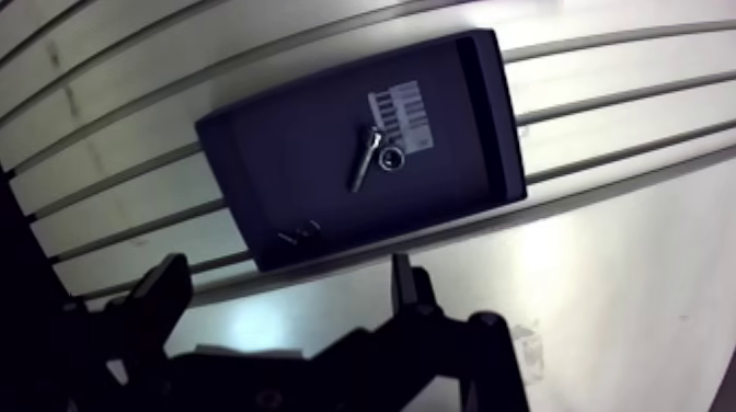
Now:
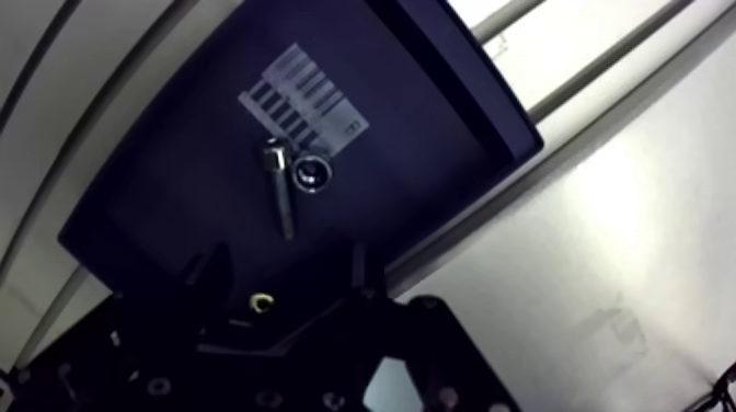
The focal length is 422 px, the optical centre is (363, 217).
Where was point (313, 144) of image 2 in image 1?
[398, 142]
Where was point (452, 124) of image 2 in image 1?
[478, 165]
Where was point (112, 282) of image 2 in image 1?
[220, 170]
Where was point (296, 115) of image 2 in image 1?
[395, 121]
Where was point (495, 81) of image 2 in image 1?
[515, 151]
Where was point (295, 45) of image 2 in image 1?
[415, 81]
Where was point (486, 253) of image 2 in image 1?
[464, 252]
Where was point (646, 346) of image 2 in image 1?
[542, 373]
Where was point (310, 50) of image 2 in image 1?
[422, 88]
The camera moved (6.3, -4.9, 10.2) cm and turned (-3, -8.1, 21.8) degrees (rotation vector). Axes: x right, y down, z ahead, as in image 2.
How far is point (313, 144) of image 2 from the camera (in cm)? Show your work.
Same point in image 1: (398, 142)
Lens distortion: small
Without the rotation = (398, 142) rotated by (3, 8.1, -21.8) degrees = (423, 99)
Disparity in x = 423 - 313 = 110 px
Pixels from centre = 423 - 363 = 60 px
Depth = (focal length * move right - pixels from centre * move ahead) / disparity = (422 * 6.3 - 60 * 10.2) / 110 = (2658.6 - 612) / 110 = 2046.6 / 110 = 18.6 cm
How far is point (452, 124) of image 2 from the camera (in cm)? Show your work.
Same point in image 1: (478, 165)
Lens distortion: small
Without the rotation = (478, 165) rotated by (3, 8.1, -21.8) degrees = (511, 87)
Disparity in x = 511 - 452 = 59 px
Pixels from centre = 511 - 363 = 148 px
Depth = (focal length * move right - pixels from centre * move ahead) / disparity = (422 * 6.3 - 148 * 10.2) / 59 = (2658.6 - 1509.6) / 59 = 1149 / 59 = 19.5 cm
